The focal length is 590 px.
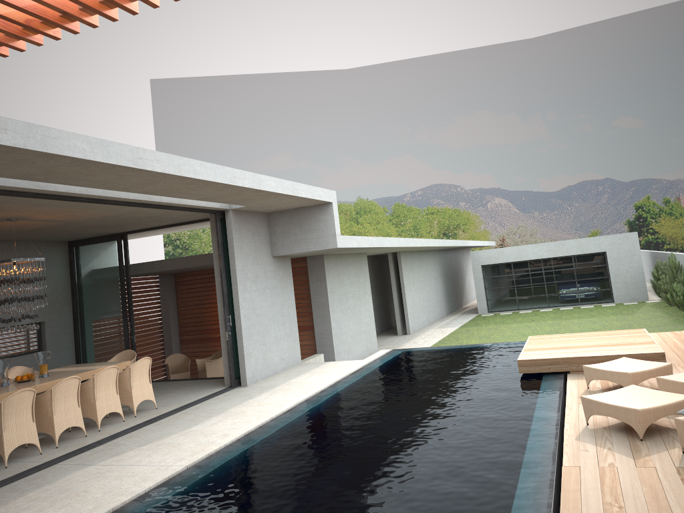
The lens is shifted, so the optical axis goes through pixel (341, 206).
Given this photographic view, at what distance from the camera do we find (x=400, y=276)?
21328 millimetres

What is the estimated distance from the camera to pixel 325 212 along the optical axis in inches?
469

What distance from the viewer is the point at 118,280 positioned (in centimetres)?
1294

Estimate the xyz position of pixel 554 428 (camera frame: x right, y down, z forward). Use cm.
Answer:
(222, 232, 617)

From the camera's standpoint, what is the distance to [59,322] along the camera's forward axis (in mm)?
12945

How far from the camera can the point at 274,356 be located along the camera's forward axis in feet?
38.8

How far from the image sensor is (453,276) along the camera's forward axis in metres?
29.7

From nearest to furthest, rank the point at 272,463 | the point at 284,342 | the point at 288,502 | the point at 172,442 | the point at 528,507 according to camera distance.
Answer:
the point at 528,507
the point at 288,502
the point at 272,463
the point at 172,442
the point at 284,342

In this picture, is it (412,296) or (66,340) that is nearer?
(66,340)

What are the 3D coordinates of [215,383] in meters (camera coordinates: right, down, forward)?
(-2.44, 3.40, 11.38)

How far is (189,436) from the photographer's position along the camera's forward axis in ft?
24.9

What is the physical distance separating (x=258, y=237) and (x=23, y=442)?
567cm

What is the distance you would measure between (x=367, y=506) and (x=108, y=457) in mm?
3820

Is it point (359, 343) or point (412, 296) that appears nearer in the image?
point (359, 343)

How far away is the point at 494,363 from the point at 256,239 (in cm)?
508

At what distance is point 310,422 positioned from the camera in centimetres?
763

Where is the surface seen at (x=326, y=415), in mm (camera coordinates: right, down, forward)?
(-201, 2785, 7896)

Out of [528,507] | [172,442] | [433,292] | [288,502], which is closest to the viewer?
[528,507]

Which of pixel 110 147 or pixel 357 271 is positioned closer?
pixel 110 147

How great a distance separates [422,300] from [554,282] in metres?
6.13

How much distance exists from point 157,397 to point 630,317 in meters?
15.1

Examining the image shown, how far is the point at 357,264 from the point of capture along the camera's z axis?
55.8 ft

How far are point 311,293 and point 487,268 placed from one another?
13413 mm
